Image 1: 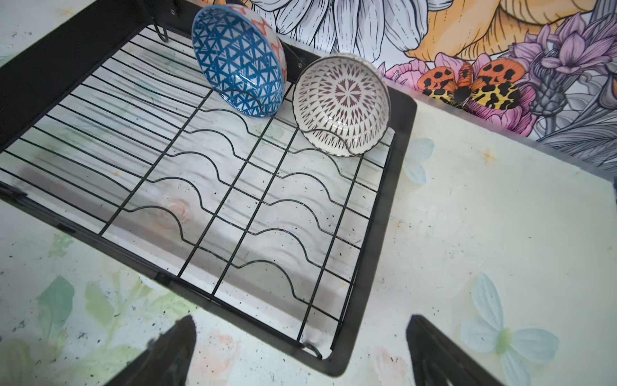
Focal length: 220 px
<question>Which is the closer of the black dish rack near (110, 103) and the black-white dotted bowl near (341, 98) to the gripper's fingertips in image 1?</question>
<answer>the black-white dotted bowl</answer>
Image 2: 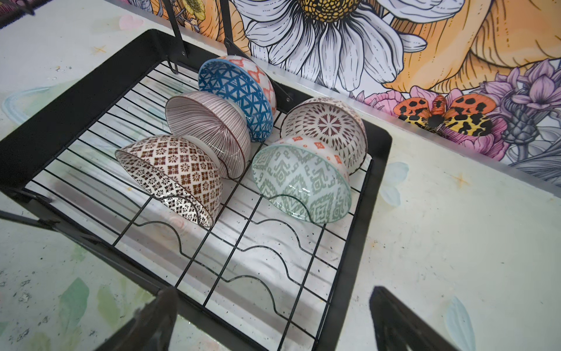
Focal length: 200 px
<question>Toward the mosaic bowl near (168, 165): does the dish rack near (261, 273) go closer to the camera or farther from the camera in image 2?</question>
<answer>closer</answer>
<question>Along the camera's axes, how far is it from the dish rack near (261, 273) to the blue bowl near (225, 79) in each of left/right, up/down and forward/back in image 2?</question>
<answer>4.6 centimetres to the left, 22.7 centimetres up, 0.5 centimetres back</answer>
